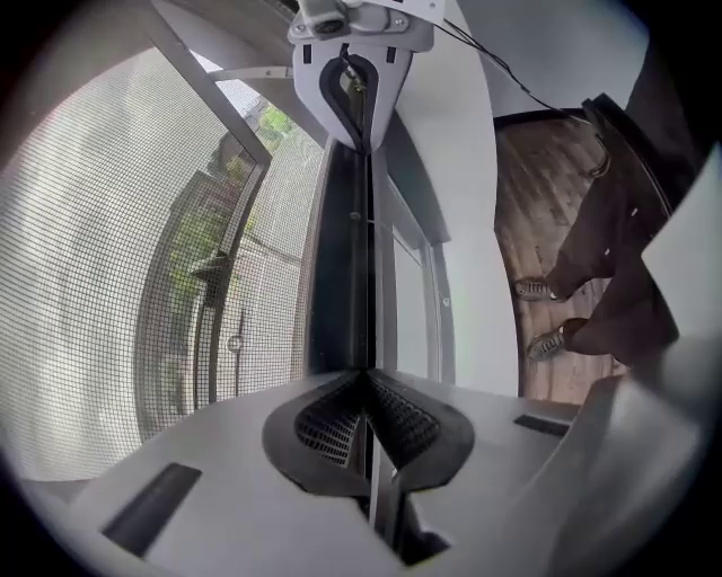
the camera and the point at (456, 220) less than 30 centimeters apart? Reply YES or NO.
NO
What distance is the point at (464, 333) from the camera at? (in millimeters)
765 millimeters
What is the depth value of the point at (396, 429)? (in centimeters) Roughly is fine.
7 centimeters
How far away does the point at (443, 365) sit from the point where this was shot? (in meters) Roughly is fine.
0.77 meters
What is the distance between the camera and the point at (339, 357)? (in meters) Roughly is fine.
0.11 meters
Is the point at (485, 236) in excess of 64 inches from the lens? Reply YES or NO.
NO
